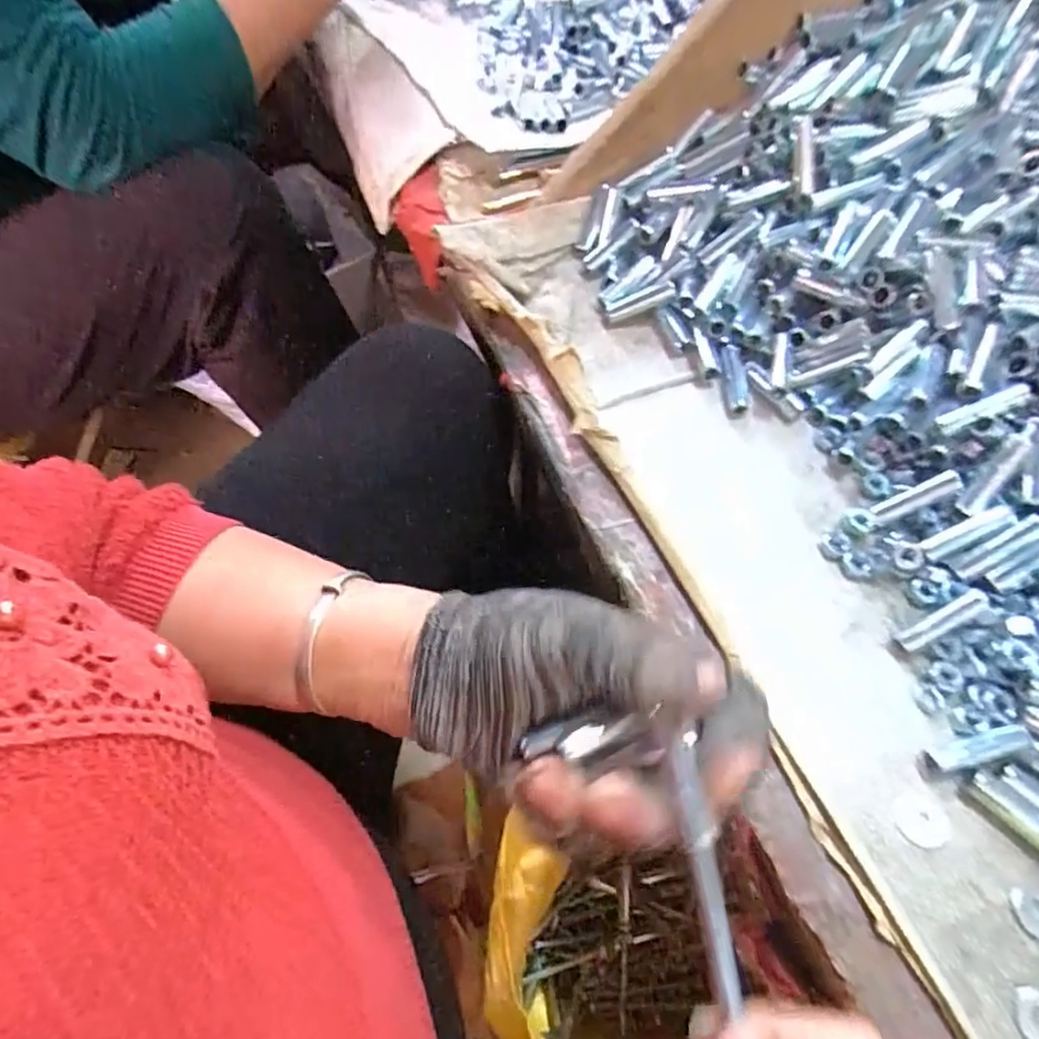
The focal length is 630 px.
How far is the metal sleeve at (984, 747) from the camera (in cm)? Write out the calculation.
Opposite edges: (923, 765), (1031, 737)
Physical size ~ 4.8 cm
Size in the image = sqrt((1031 - 923)**2 + (765 - 737)**2) = 112 px
Depth = focal length * physical size / size in the image = 630 * 4.8 / 112 = 27.0 cm
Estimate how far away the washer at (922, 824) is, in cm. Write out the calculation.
Opposite edges: (894, 822), (950, 822)
Physical size ~ 2.3 cm
Size in the image = 950 - 894 = 56 px
Depth = focal length * physical size / size in the image = 630 * 2.3 / 56 = 25.9 cm
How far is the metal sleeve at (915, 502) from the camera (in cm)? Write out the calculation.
Opposite edges: (874, 519), (960, 477)
Physical size ~ 4.8 cm
Size in the image = sqrt((960 - 874)**2 + (519 - 477)**2) = 96 px
Depth = focal length * physical size / size in the image = 630 * 4.8 / 96 = 31.5 cm
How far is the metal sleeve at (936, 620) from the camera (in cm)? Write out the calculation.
Opposite edges: (898, 649), (987, 596)
Physical size ~ 4.8 cm
Size in the image = sqrt((987 - 898)**2 + (649 - 596)**2) = 104 px
Depth = focal length * physical size / size in the image = 630 * 4.8 / 104 = 29.1 cm
